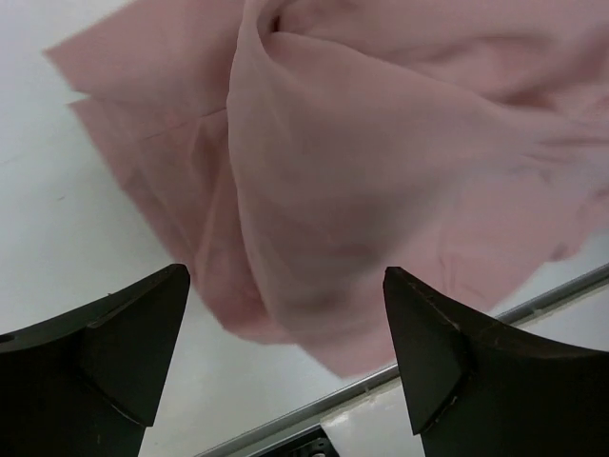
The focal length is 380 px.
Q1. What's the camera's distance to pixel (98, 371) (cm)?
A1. 8.6 centimeters

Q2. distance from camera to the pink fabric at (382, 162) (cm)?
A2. 16.1 centimeters

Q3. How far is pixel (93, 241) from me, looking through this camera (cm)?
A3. 23.1 centimeters

